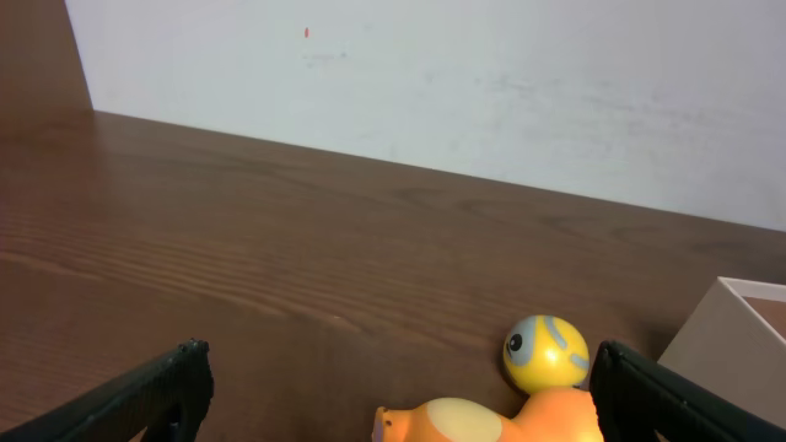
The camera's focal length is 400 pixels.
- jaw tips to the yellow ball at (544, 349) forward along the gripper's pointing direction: 13.0cm.
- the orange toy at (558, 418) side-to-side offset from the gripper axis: 8.8cm right.
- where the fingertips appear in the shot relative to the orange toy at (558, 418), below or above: Above.
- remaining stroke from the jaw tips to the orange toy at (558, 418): 7.5cm.
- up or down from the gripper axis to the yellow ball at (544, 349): Down.
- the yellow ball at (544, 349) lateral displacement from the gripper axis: 9.9cm right.
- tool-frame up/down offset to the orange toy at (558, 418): 11.7cm down.
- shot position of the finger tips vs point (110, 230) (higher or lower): Lower.
